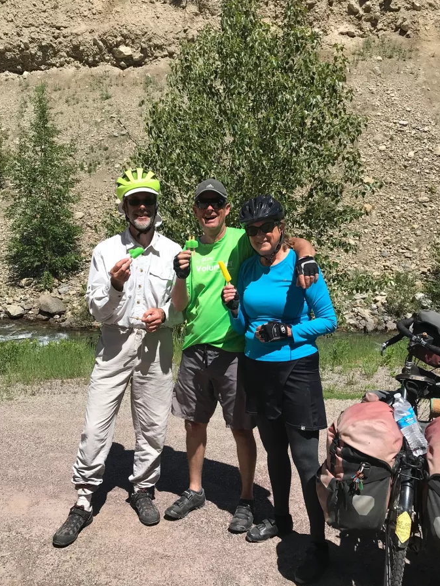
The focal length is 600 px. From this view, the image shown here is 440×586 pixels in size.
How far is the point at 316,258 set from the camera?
1319cm

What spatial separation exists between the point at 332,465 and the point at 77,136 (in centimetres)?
2808

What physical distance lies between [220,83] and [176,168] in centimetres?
220

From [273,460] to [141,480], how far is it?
1.12 meters

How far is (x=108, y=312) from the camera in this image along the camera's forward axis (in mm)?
4168

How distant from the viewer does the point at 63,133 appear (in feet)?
96.0

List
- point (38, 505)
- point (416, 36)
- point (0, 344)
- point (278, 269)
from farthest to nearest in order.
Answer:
point (416, 36), point (0, 344), point (38, 505), point (278, 269)

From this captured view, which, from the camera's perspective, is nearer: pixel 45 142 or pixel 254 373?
pixel 254 373

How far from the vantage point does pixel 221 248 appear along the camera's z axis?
4.21 meters

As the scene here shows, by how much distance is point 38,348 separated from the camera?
39.9ft

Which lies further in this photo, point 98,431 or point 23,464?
point 23,464

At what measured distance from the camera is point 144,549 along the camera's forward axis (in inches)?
156

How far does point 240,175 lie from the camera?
1308 cm

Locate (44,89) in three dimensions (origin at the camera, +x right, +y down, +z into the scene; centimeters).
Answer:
(-920, -1072, 3143)

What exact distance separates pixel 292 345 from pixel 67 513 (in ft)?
7.04

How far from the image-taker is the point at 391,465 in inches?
123

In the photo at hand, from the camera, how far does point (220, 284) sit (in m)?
4.19

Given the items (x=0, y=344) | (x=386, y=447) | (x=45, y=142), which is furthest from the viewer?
(x=45, y=142)

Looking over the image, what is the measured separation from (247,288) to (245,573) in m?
1.77

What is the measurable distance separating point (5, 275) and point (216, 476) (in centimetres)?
1949

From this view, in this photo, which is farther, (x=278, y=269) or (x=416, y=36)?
(x=416, y=36)

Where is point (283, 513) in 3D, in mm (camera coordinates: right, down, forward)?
(433, 1511, 4138)

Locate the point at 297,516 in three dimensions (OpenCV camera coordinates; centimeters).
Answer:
(57, 165, 445)
